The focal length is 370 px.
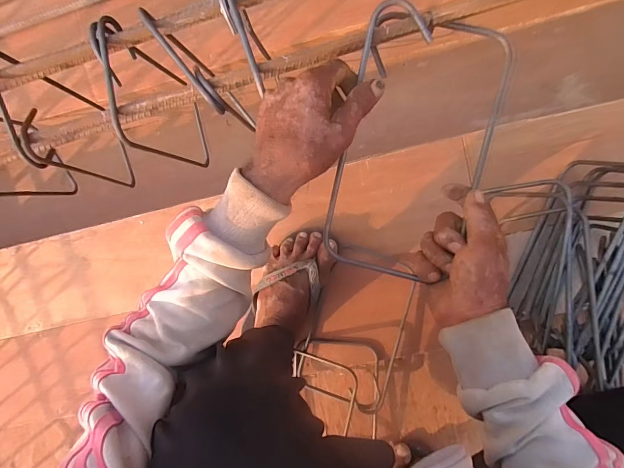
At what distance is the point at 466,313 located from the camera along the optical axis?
1.073 feet

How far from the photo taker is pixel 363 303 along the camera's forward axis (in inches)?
24.10

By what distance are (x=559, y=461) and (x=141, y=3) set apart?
2.527 ft

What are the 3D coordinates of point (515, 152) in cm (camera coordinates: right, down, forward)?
(31.6, -12.7, 57.1)

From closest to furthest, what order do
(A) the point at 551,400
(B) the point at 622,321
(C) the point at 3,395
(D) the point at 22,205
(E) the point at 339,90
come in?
(A) the point at 551,400 → (E) the point at 339,90 → (B) the point at 622,321 → (C) the point at 3,395 → (D) the point at 22,205

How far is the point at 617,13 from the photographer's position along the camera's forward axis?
0.713 meters

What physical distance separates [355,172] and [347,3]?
10.15 inches

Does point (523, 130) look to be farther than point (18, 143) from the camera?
Yes

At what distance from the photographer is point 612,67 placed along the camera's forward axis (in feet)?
2.534

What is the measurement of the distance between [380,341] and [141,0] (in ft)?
2.195

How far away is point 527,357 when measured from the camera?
308mm

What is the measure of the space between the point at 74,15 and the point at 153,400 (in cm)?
66.1

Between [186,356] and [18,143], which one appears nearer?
[186,356]

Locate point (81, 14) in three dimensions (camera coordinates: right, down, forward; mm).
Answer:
(-378, -360, 609)

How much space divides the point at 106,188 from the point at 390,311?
2.223ft

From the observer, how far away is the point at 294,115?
0.299 metres

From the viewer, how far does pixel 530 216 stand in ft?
1.873

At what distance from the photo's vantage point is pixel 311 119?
0.974ft

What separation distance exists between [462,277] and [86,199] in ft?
2.724

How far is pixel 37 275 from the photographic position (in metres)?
0.663

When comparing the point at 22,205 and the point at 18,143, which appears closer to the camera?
the point at 18,143

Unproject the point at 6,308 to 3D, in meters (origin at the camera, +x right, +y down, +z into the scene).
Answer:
(-0.571, 0.141, 0.687)

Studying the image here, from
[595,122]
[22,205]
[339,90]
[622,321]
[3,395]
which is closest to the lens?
[339,90]
